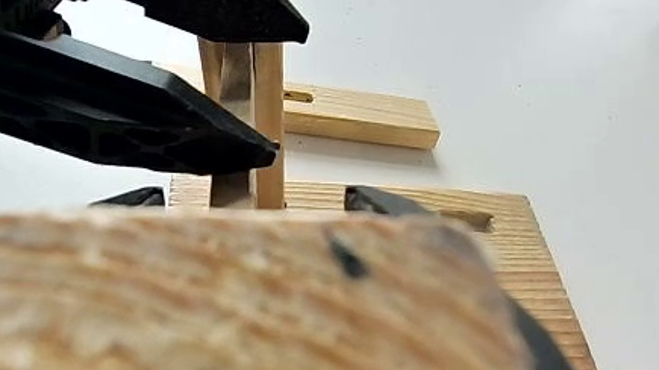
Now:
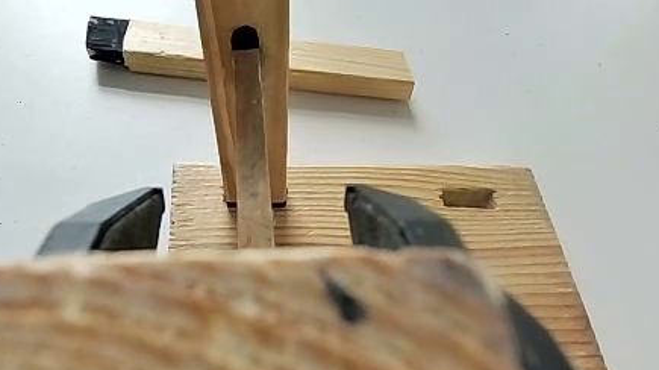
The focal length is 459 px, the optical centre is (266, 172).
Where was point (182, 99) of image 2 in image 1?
hidden
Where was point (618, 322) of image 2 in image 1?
out of view
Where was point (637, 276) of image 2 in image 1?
out of view
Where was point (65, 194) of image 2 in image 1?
hidden
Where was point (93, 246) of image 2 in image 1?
on the gripper
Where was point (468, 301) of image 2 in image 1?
on the gripper
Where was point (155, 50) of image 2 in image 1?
hidden
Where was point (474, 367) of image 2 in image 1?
on the gripper
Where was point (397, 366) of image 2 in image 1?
on the gripper
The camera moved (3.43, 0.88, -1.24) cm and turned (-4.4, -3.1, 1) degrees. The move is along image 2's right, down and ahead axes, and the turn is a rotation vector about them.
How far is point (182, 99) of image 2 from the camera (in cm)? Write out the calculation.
Match in image 1: hidden, so can't triangulate
Depth by eye ≈ 33.1 cm
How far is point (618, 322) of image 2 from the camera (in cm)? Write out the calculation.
Match in image 1: out of view, so can't triangulate
Depth by eye ≈ 28.4 cm
